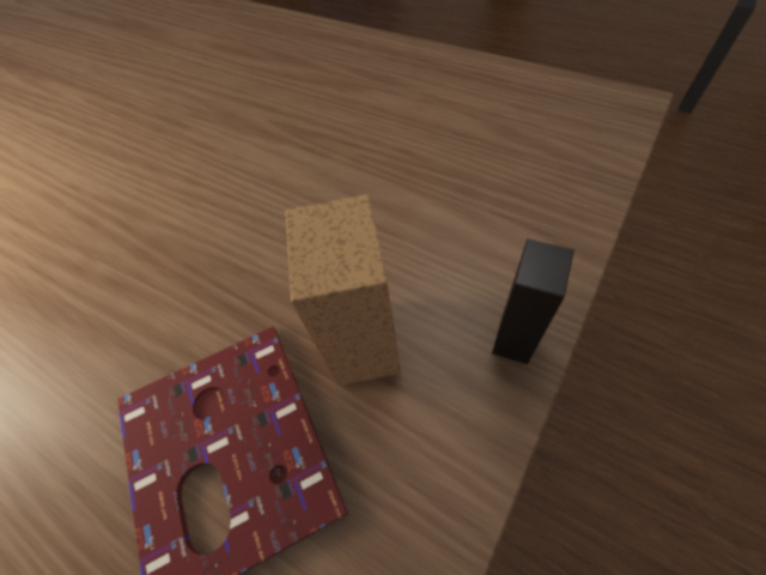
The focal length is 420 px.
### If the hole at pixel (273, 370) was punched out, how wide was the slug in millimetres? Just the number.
11

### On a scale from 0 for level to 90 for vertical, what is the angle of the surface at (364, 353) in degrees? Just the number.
90

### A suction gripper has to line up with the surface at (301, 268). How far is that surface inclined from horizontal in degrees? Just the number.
0

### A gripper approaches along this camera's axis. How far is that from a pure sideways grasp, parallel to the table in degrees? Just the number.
58

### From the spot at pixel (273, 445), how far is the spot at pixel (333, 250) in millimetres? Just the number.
179

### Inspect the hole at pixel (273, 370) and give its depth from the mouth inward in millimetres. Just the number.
3

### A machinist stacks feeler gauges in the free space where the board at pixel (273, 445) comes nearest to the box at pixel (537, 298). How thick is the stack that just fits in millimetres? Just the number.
164

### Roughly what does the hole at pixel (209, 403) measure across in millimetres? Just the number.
30

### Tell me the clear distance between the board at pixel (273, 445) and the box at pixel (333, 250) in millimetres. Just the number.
32

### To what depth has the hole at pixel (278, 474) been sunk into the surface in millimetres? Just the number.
5

